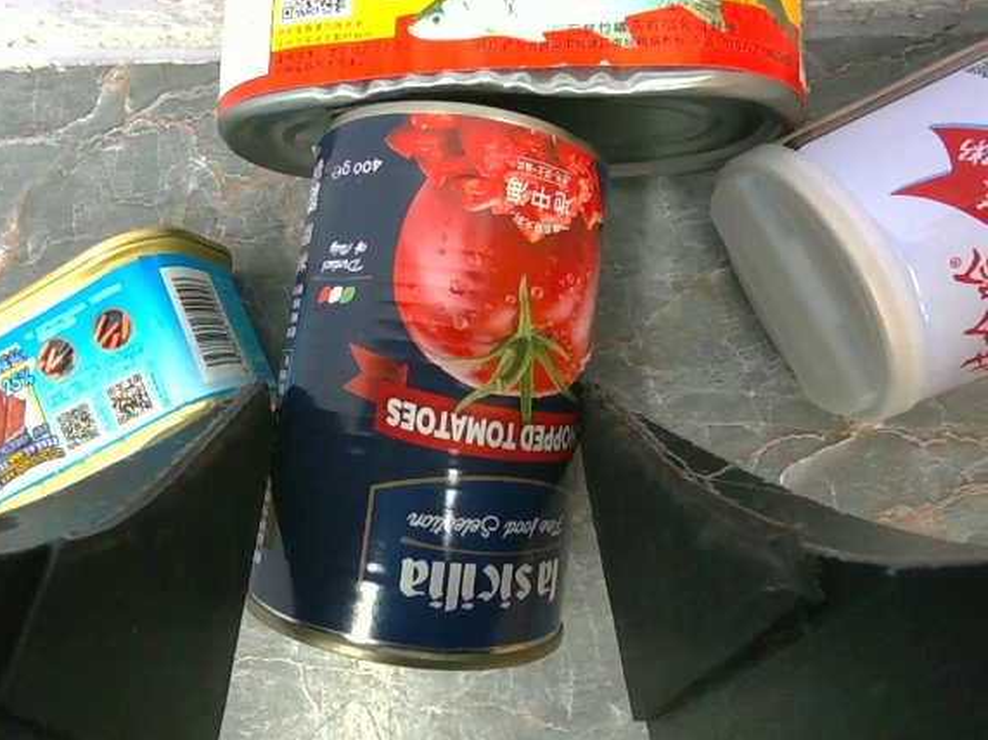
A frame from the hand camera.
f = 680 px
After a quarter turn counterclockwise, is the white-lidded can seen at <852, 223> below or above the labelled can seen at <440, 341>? above
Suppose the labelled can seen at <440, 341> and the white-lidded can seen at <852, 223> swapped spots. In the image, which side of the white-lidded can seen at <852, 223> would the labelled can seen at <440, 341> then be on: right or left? right
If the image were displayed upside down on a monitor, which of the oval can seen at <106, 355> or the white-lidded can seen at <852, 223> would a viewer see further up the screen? the oval can
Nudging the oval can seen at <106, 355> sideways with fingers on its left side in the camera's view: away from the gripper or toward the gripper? toward the gripper
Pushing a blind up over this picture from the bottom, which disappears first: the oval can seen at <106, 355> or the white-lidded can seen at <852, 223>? the oval can
